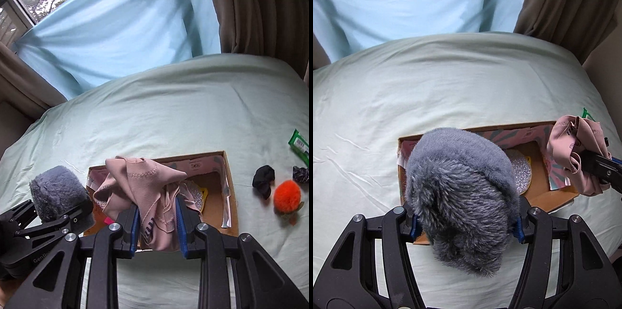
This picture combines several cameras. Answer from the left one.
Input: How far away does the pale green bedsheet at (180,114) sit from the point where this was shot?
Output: It's roughly 0.420 metres from the lens.
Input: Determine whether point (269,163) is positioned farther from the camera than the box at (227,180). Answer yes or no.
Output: Yes.
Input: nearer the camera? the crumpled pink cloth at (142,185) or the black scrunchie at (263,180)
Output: It looks like the crumpled pink cloth is nearer.
